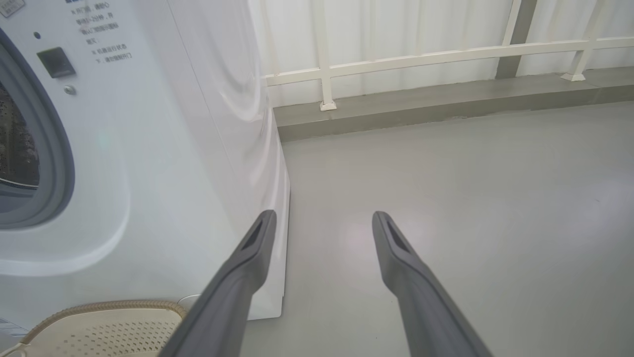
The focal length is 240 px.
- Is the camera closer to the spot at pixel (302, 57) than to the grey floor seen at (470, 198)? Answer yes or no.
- no
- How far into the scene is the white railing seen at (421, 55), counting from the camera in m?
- approx. 1.009 m
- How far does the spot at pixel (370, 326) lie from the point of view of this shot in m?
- approx. 0.442 m
